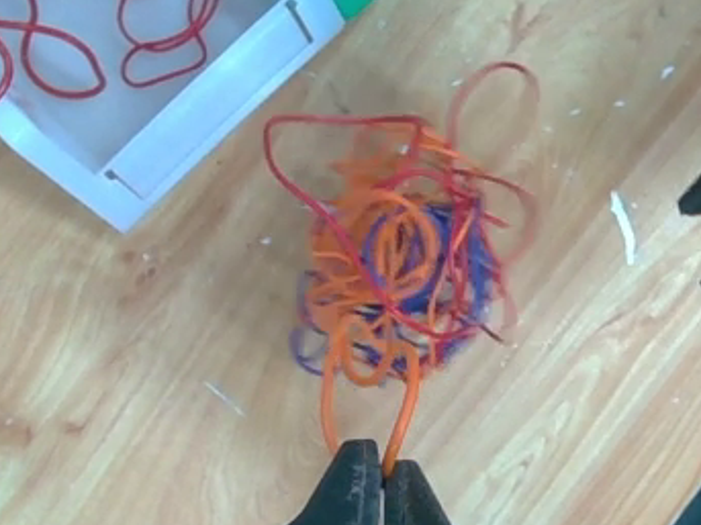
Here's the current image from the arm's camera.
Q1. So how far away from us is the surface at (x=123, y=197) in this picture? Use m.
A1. 0.341 m.

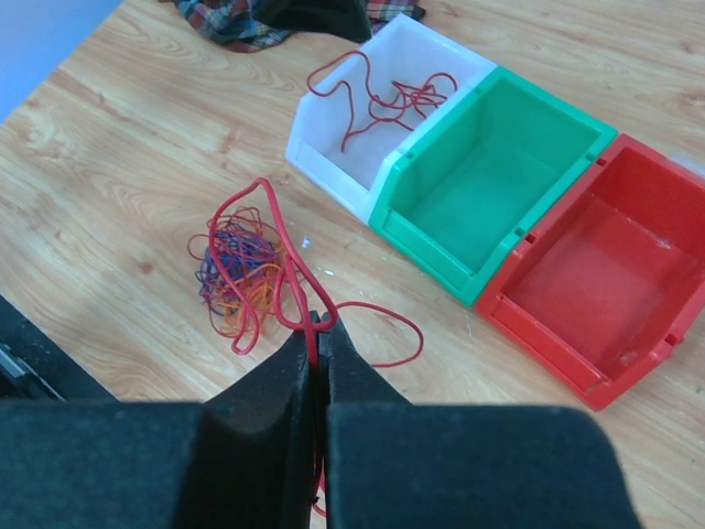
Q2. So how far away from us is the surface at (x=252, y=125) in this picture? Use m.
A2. 0.553 m.

